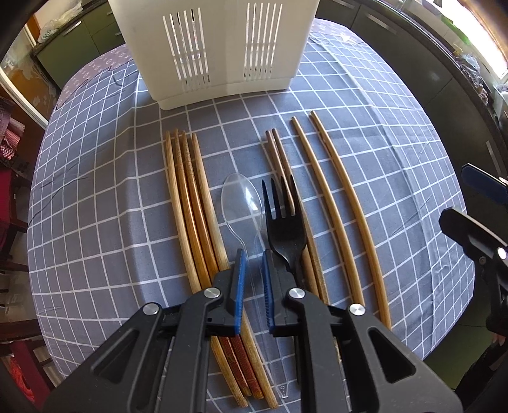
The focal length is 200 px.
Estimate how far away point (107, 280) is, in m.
0.12
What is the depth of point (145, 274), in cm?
12.2
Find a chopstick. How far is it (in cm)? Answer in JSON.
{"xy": [365, 234], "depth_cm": 13.4}
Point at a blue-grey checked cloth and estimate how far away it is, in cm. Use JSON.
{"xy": [104, 253], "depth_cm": 12.3}
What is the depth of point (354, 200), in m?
0.14
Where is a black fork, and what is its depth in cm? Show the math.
Pixel: (286, 231)
Opposite edges: (267, 236), (304, 230)
Apparent size = √((304 − 267)² + (236 − 230)²) = 37 px
Actual size ≈ 2.6 cm
Depth = focal length × actual size ÷ apparent size = 200 × 2.6 ÷ 37 = 14.1 cm
